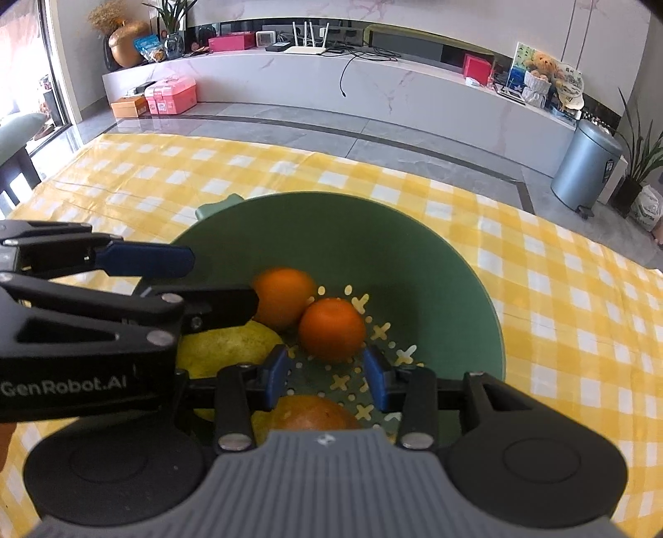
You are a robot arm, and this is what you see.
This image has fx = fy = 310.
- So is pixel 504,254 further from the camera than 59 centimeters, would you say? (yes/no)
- no
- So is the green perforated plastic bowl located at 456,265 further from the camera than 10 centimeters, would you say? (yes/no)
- yes
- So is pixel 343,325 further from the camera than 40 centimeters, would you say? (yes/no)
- no
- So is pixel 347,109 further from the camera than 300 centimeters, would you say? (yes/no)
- no
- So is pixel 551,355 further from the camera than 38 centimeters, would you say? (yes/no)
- no
